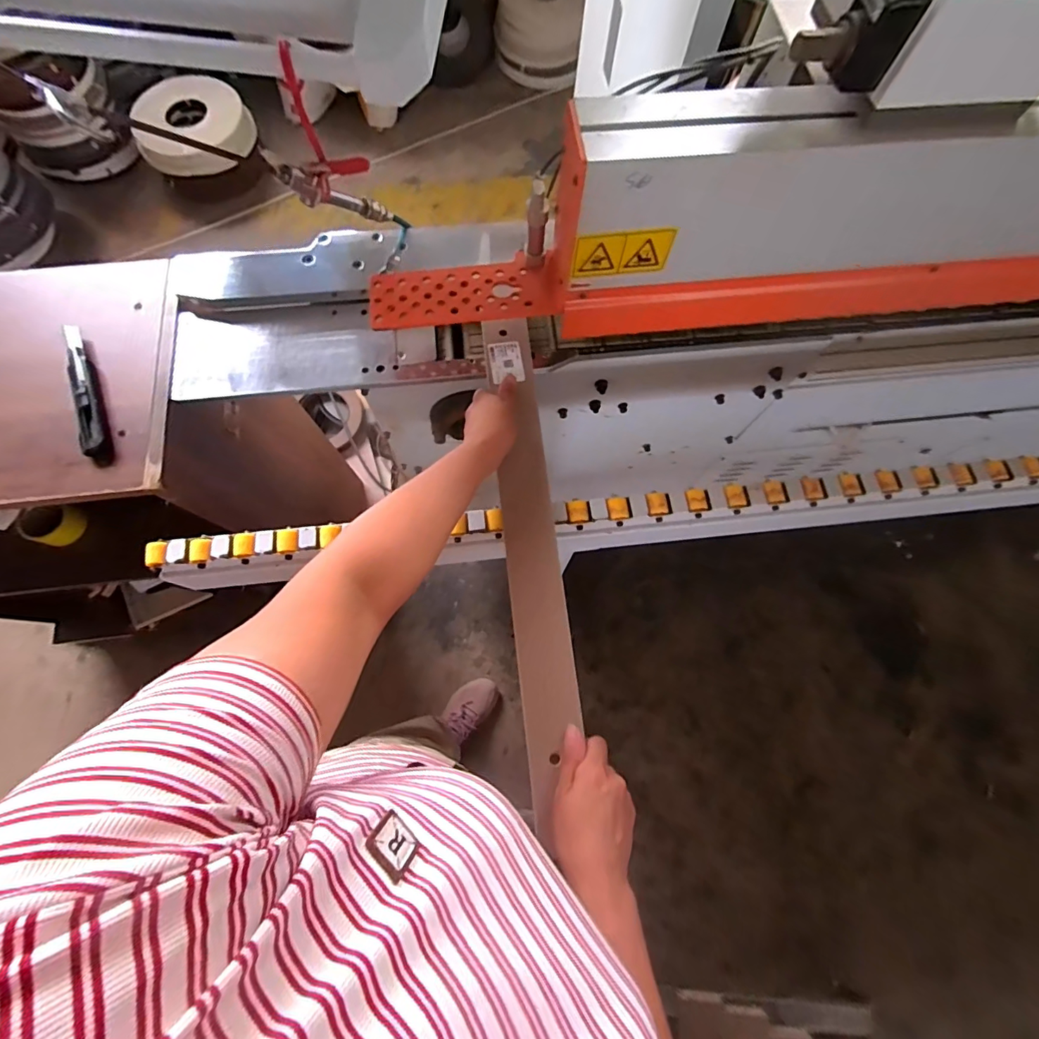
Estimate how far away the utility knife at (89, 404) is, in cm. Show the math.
Edge pixels: (76, 326), (100, 466)
Real size across the line of sight ~ 18.1 cm
Apparent size = sqrt((100 - 76)**2 + (466 - 326)**2) = 142 px
Focal length ~ 470 px
Distance from the camera = focal length * real size / apparent size = 470 * 18.1 / 142 = 59.9 cm
